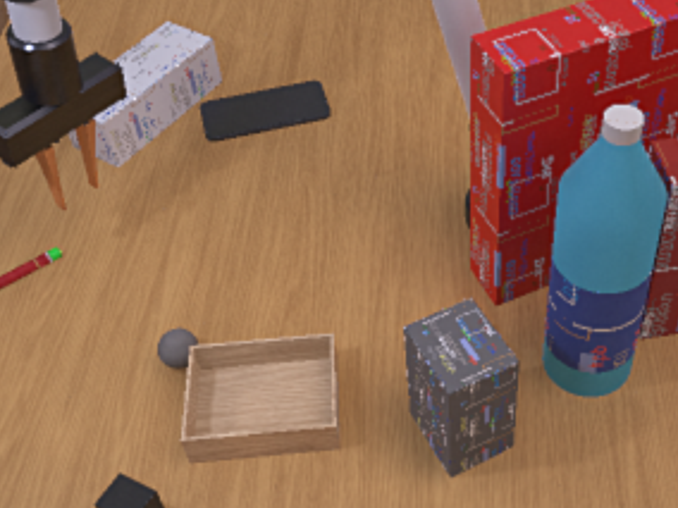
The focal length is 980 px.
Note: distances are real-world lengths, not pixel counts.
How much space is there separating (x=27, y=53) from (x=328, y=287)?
0.374 metres

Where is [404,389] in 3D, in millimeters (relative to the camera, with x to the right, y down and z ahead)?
(64, 132, 947)

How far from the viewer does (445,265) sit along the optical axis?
104.9 cm

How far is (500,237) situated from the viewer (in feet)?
3.042

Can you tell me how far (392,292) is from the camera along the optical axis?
1.032m

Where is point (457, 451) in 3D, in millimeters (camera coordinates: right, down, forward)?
(103, 173, 849)

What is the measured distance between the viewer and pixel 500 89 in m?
0.801

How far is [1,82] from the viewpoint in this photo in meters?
1.342

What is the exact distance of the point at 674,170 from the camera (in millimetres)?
812

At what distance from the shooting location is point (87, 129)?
3.204ft

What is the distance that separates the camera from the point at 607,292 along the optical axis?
0.803 metres

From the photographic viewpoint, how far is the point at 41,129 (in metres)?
0.916

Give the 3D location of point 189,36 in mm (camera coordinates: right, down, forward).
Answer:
(-187, -275, 1258)
